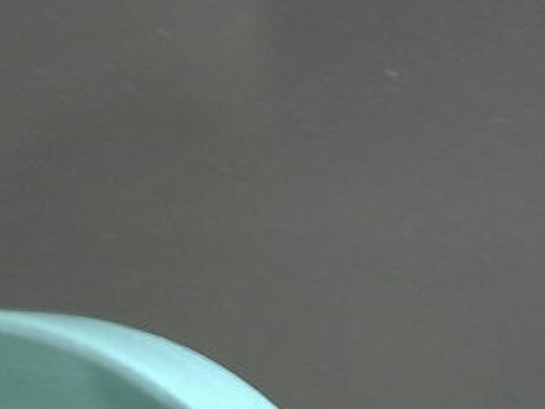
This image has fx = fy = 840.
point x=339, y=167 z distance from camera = 20.9 cm.
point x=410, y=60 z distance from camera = 20.4 cm.
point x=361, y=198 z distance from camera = 20.7 cm.
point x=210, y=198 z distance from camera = 21.7 cm.
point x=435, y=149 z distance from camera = 20.3 cm.
